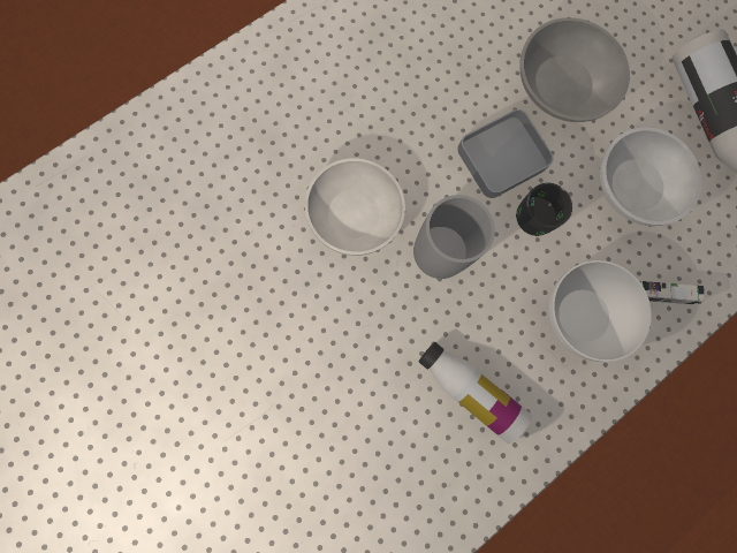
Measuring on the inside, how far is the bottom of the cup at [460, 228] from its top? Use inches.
3.8
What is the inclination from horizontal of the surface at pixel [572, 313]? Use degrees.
0
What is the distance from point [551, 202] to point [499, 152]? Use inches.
3.5
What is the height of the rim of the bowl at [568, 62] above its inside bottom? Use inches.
1.4
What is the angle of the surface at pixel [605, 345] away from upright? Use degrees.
46
